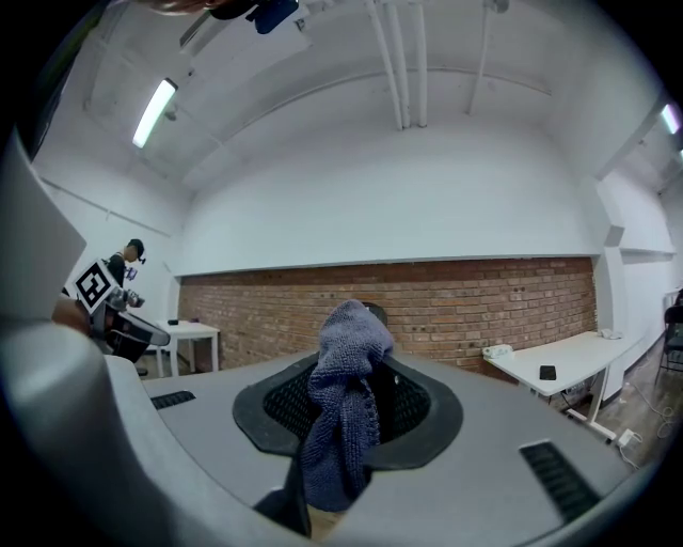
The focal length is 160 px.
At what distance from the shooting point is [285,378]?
0.07 m

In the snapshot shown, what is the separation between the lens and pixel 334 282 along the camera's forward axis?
4.088 feet

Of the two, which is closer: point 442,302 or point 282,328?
point 442,302

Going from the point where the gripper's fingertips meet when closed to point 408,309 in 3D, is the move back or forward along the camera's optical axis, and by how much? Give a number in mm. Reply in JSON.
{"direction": "forward", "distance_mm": 939}

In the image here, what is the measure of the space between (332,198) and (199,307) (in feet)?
7.63

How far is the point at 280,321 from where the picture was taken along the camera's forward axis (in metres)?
1.32

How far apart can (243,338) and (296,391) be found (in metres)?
1.79

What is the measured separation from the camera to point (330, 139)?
1.32 meters

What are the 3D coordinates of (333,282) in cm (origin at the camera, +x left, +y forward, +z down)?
(11.7, 124.8, 8.0)

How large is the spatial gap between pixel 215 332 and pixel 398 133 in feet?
9.19

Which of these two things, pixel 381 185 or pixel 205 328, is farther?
pixel 205 328

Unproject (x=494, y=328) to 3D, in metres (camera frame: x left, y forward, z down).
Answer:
(-0.975, 0.831, 0.376)

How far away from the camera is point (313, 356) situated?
9.0 cm

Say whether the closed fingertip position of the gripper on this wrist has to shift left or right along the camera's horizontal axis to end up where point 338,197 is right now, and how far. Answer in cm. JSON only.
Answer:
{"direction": "left", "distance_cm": 6.8}

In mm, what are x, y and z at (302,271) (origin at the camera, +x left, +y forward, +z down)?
(394, 1355, -3)

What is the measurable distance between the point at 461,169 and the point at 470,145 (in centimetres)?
33.7

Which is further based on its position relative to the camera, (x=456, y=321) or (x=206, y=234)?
(x=206, y=234)

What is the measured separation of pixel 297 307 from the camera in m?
1.30

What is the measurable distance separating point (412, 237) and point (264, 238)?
48.40 inches

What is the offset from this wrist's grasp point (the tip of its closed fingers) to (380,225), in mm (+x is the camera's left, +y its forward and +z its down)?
(-222, 953, -366)

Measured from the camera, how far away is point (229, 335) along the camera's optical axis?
1474mm

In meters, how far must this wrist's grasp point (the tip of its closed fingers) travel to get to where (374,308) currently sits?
0.97

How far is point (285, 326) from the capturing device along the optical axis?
129.0 cm

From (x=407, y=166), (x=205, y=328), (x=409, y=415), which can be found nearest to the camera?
(x=409, y=415)

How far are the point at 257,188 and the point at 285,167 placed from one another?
1.267 feet

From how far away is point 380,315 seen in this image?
98.0cm

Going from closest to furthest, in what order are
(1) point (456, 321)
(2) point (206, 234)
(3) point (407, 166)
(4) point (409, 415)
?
(4) point (409, 415)
(1) point (456, 321)
(3) point (407, 166)
(2) point (206, 234)
